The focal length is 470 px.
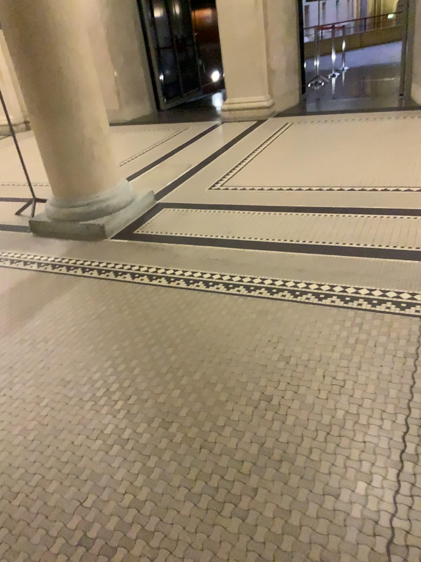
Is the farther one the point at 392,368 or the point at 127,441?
the point at 392,368

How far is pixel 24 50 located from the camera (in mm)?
2969

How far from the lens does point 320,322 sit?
7.05 feet

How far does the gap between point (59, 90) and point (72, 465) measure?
8.08 ft

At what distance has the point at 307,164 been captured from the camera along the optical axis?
4.21 m

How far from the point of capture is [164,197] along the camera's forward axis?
3.89m

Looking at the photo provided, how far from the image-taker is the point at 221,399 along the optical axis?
5.93 ft

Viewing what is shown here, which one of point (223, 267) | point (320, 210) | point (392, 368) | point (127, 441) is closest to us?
point (127, 441)

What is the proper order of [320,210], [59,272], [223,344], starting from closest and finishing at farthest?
[223,344] → [59,272] → [320,210]

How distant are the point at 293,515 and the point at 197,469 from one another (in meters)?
0.34

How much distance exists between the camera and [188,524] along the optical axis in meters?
1.37

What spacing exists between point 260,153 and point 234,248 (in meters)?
2.08

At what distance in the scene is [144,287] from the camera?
2.67 metres

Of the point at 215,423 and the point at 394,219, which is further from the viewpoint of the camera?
the point at 394,219

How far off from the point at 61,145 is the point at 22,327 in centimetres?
146

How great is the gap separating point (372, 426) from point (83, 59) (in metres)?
2.82

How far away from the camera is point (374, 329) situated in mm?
2041

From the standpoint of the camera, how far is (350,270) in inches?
99.5

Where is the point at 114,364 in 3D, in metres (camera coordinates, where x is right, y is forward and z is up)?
(-0.42, 2.08, -0.40)

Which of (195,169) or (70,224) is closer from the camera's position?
(70,224)

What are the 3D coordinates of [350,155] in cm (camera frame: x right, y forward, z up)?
(129, 428, 109)

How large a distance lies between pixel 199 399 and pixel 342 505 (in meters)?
0.65

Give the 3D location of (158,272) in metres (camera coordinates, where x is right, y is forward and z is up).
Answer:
(-0.31, 2.80, 0.02)
